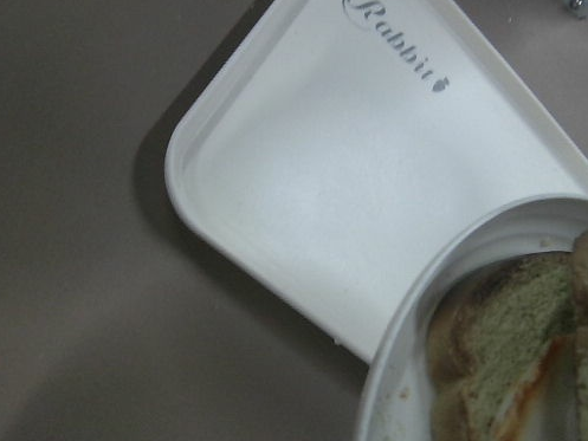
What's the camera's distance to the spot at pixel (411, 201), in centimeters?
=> Roughly 31.5 cm from the viewpoint.
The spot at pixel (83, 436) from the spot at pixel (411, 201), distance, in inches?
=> That's roughly 8.0 in.
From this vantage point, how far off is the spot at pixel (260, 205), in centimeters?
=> I'd estimate 26.6 cm.
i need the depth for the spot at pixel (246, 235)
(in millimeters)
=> Roughly 260 mm.
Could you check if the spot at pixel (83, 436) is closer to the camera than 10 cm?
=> No
